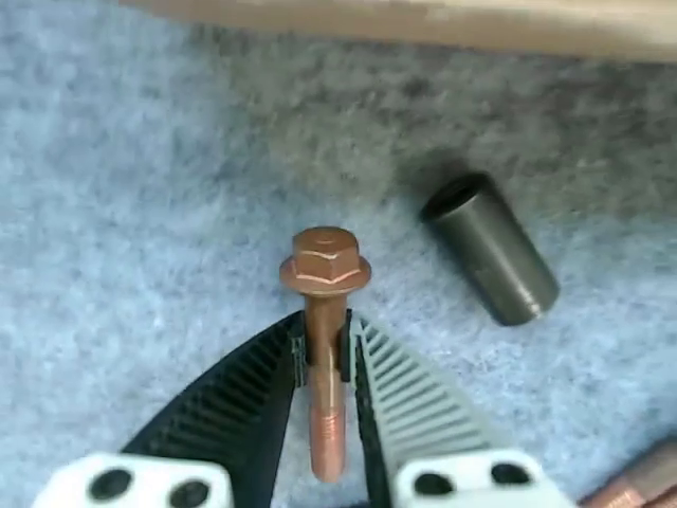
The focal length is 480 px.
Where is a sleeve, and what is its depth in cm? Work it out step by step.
Pixel: (490, 250)
Opposite edges: (446, 184), (541, 314)
Size in pixels = √((541 - 446)² + (314 - 184)²) = 161 px
Actual size ≈ 3.6 cm
Depth = focal length · actual size / size in pixels = 480 · 3.6 / 161 = 10.7 cm
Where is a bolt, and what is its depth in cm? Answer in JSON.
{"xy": [325, 318], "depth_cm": 11.0}
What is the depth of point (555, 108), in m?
0.103
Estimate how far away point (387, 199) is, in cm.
11.1
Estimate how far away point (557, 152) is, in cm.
10.7
